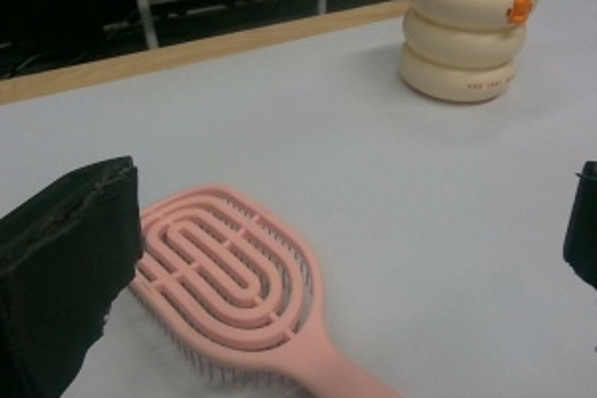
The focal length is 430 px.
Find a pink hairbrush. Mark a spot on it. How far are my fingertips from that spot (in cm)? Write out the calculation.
Where the fingertips would meet: pixel (349, 188), depth: about 11.4 cm
Pink hairbrush: pixel (229, 283), depth: about 19.3 cm
Ahead = object depth - fingertip depth = 19.3 - 11.4 = 7.9 cm
Right of the fingertips: about -4.7 cm
Down from the fingertips: about 4.8 cm
Straight-line distance = sqrt(ahead^2 + right^2 + down^2) = sqrt(7.9^2 + (-4.7)^2 + 4.8^2) = 10.4 cm
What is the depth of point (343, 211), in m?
0.273
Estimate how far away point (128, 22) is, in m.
1.691
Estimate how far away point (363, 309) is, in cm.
21.9
